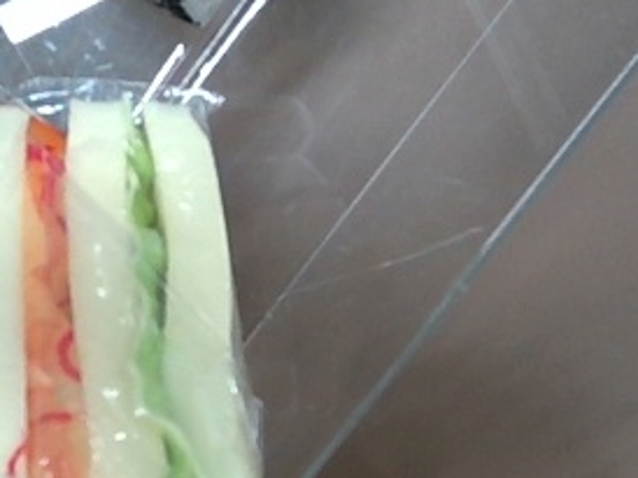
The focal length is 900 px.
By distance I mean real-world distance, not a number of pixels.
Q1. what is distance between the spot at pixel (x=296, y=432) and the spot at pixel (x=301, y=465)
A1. 1.4 cm

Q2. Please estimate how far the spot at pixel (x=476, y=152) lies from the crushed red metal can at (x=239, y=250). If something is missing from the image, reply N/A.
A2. N/A

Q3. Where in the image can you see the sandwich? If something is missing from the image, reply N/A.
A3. (x=94, y=420)

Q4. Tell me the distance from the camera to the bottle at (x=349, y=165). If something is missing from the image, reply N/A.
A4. N/A

